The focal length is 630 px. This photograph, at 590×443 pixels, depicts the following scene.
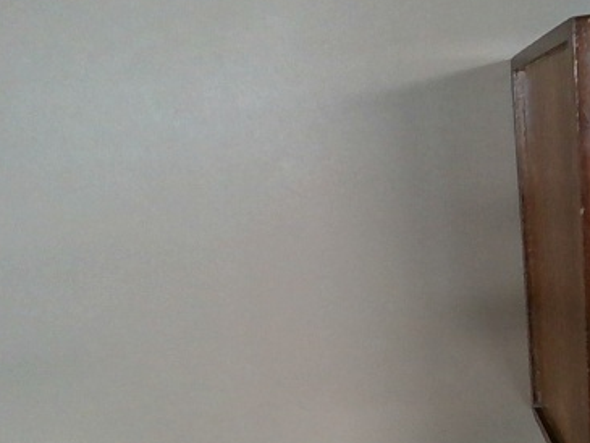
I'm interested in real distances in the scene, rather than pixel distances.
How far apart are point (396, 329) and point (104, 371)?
307 mm

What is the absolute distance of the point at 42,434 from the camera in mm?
687

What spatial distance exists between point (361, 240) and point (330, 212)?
0.039 m

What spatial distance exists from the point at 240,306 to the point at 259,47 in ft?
0.806

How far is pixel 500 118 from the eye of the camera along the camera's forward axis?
57.1 centimetres

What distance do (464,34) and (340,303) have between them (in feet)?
0.903

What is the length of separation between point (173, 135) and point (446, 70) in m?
0.262

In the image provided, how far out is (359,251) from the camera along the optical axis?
1.993 feet

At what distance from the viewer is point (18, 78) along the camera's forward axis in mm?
639

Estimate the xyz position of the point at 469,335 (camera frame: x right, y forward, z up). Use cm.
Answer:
(17.3, 60.0, -11.3)

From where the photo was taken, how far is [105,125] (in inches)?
24.90

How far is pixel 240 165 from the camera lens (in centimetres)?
61.7

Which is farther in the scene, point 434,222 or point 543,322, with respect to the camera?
point 434,222

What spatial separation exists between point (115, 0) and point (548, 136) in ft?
1.333

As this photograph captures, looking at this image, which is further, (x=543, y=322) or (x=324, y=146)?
(x=324, y=146)

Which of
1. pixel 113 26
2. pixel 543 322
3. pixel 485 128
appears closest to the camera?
pixel 543 322

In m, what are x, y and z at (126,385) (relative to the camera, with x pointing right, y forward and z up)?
(-0.174, 0.665, -0.172)

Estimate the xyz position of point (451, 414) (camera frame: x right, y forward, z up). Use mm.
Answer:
(160, 612, -198)

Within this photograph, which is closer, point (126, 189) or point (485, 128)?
point (485, 128)

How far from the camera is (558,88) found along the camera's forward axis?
1.317 ft

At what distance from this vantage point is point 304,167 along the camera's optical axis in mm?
607

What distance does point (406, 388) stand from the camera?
617 mm

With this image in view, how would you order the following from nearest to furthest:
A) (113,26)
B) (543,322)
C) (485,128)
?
(543,322) < (485,128) < (113,26)
